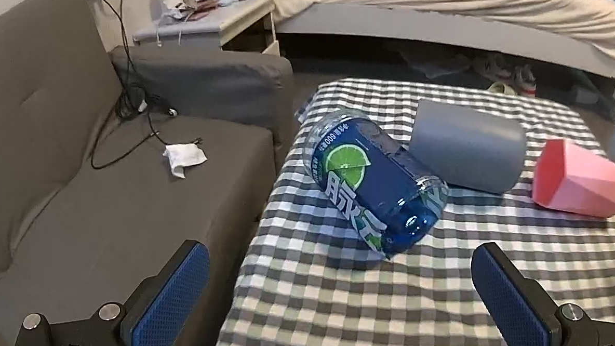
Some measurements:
Operator: If I drag the grey cylinder at 476,150 straight away from the blue bottle at 378,185, which way does it move in the image, right or left?
Robot: right
Operator: From the camera's view, which way should the blue bottle at 378,185 not be slid if it is meant to get closer to the grey cylinder at 476,150 sideways: left or right?
Robot: left
